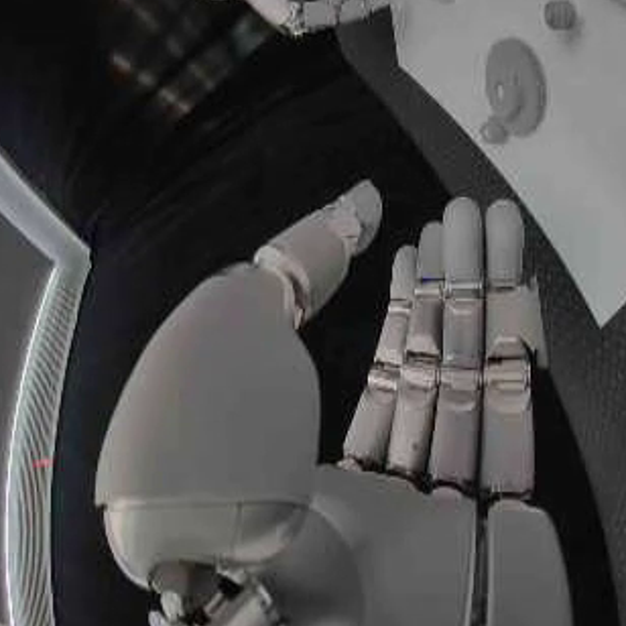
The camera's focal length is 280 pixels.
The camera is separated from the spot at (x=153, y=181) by 132 centimetres.
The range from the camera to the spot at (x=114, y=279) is 115 centimetres.
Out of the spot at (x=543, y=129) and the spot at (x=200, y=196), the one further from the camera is the spot at (x=200, y=196).
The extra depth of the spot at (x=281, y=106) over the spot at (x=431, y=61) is 112 centimetres.
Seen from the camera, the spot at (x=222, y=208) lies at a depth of 115 centimetres.
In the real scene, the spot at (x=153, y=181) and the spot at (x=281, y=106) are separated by 80 centimetres, point to point.
